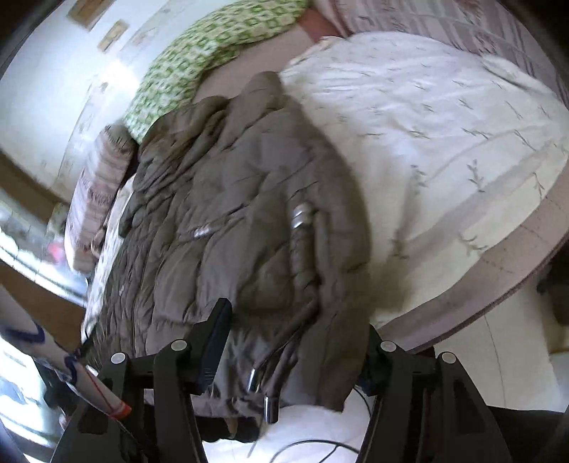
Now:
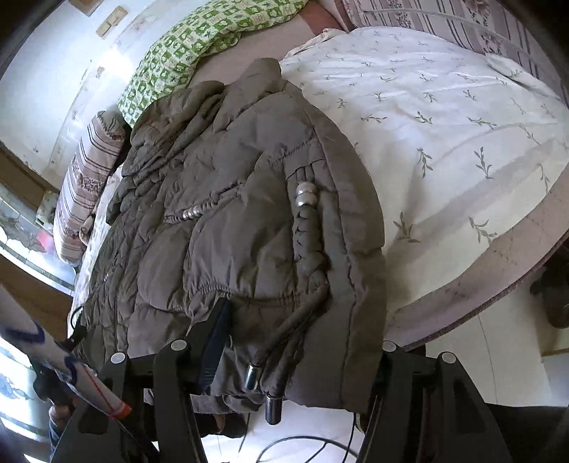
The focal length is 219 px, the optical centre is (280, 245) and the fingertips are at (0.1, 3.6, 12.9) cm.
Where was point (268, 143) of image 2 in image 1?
[271, 164]
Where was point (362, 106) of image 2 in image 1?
[360, 121]
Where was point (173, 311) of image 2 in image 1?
[188, 324]
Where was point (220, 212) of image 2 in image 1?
[229, 232]
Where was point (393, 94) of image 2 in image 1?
[390, 107]
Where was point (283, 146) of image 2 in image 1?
[285, 168]
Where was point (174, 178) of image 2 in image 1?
[184, 195]
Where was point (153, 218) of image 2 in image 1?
[166, 235]
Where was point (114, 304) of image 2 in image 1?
[131, 317]
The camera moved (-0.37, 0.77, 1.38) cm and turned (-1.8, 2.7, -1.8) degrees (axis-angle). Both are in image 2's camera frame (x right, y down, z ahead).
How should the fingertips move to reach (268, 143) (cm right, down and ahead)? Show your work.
Match in image 1: (271, 164)
Lens distortion: too large to triangulate
Depth by eye ≈ 16.2 cm
Right of the camera ≈ -1.0 cm
Down from the camera ≈ -8.1 cm
From the fingertips = (right, down, depth) - fingertips = (-1.0, -8.1, 16.2) - (0.1, 3.6, 12.9) = (-1.1, -11.7, 3.3) cm
Between the fingers? no
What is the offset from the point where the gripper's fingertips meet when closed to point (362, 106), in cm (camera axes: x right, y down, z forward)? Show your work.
Match in image 1: (360, 121)
Lens distortion: too large to triangulate
Depth by eye ≈ 18.1 cm
Right of the camera ≈ 8.4 cm
Down from the camera ≈ -14.2 cm
From the fingertips = (right, down, depth) - fingertips = (8.4, -14.2, 18.1) - (0.1, 3.6, 12.9) = (8.3, -17.8, 5.2) cm
Between the fingers? no
